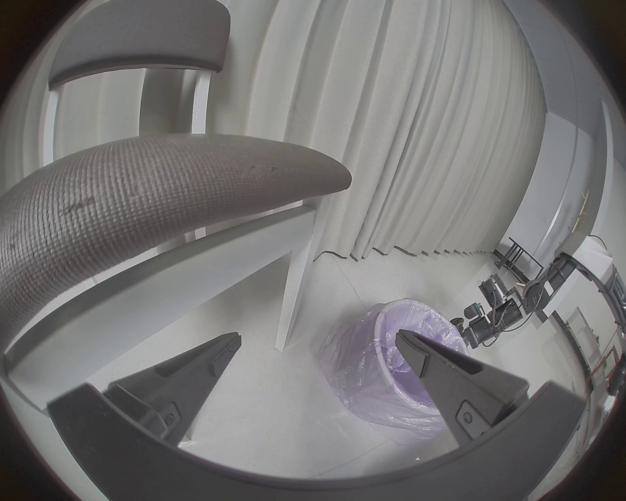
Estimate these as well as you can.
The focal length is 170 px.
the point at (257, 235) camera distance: 12 centimeters
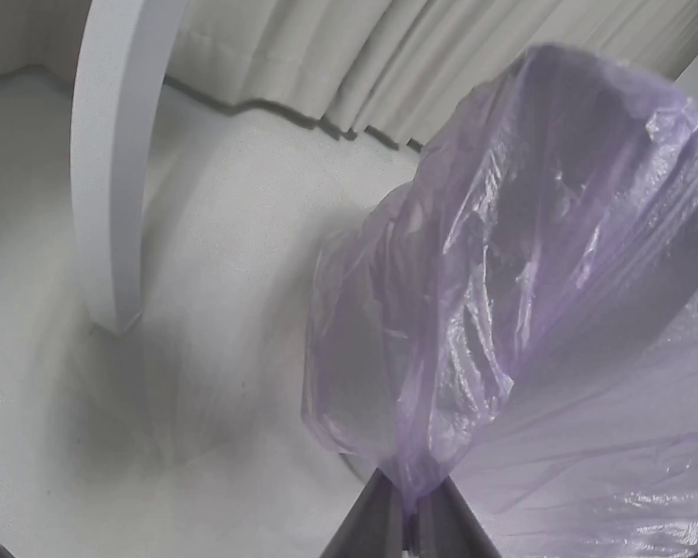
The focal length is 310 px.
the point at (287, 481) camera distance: 16 centimeters
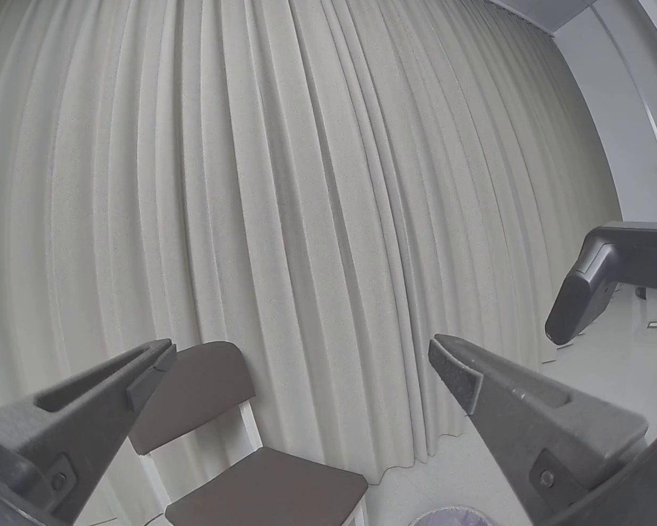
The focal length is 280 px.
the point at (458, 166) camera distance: 122 centimeters
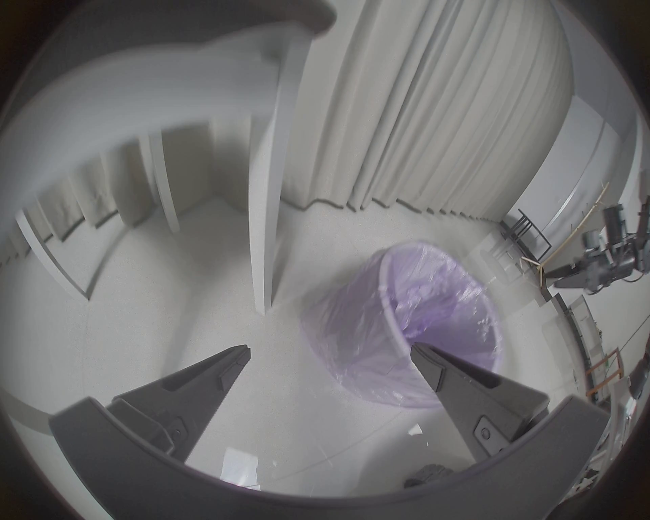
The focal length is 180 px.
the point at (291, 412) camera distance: 25 centimeters
